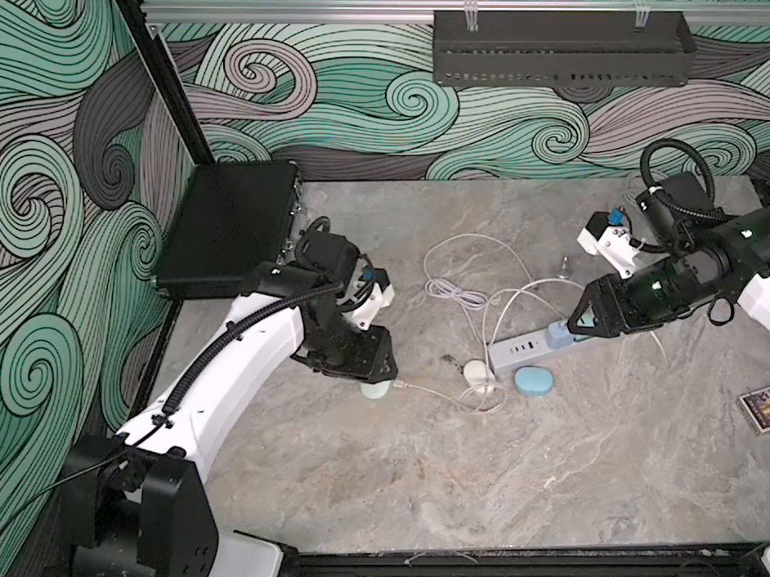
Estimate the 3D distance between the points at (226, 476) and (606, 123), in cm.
89.7
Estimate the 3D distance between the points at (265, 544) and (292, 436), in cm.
26.3
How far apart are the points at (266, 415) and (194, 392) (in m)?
0.469
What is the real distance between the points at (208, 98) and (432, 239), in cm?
50.0
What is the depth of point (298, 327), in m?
0.581
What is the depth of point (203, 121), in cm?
116.6
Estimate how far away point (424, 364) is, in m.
0.979
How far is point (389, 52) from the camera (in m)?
1.052
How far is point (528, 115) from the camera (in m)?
1.152
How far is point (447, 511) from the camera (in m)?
0.826
